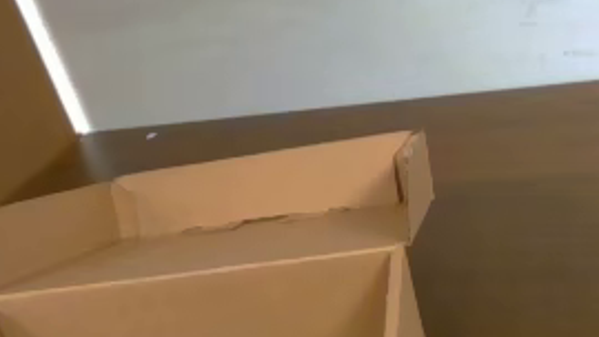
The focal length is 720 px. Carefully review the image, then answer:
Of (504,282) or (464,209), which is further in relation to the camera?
(464,209)

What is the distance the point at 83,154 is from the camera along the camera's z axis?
0.743 m

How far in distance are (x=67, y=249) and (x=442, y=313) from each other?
204 millimetres

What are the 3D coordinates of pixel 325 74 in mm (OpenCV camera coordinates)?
(25, -87, 674)

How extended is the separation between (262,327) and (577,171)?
26.2 centimetres

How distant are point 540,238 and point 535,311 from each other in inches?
2.51

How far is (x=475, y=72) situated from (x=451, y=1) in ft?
0.216

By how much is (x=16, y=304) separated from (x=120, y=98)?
482 mm

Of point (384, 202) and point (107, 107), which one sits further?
point (107, 107)

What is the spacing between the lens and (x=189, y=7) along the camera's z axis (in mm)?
689

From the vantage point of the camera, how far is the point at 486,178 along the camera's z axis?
48.3 centimetres

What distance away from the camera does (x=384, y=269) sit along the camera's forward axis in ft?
0.914

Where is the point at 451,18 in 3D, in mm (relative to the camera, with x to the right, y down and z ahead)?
(129, -126, 608)

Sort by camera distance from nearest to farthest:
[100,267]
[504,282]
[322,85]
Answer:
[100,267], [504,282], [322,85]

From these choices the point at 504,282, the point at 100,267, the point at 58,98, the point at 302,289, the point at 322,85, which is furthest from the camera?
the point at 58,98

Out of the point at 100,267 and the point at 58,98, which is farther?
the point at 58,98

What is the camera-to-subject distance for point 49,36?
2.508ft

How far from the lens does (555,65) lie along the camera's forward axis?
0.596 m

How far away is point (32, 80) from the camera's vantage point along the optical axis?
2.418 feet

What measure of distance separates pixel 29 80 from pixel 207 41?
0.616ft

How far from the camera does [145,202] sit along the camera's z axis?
0.438 meters

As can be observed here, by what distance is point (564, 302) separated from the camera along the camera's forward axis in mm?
358

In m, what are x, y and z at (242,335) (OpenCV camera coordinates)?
(-0.024, 0.071, 0.304)
